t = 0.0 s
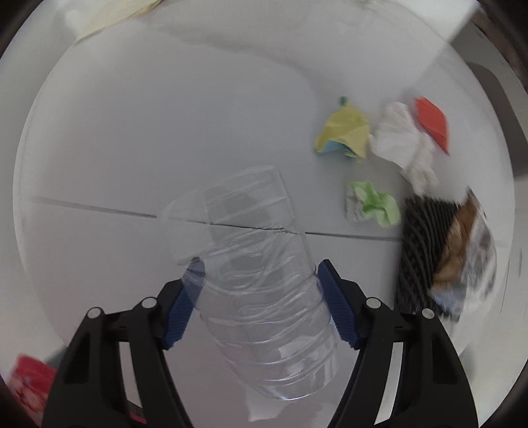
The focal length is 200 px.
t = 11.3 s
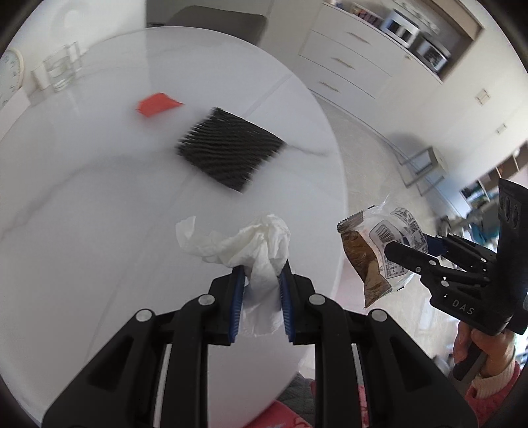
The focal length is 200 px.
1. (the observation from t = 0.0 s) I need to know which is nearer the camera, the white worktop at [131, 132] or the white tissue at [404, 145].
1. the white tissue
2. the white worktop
1.
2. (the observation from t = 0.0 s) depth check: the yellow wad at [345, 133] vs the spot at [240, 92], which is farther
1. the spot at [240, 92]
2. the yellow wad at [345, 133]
1.
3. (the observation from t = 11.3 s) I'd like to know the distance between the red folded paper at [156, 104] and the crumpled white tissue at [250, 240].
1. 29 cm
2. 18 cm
1.
